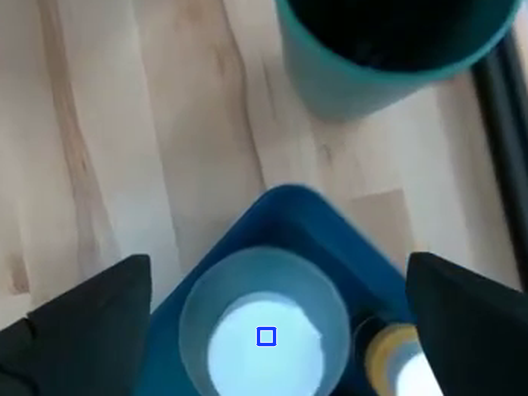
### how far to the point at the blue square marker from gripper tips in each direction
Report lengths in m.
0.006 meters left; 0.015 meters down; 0.001 meters forward.

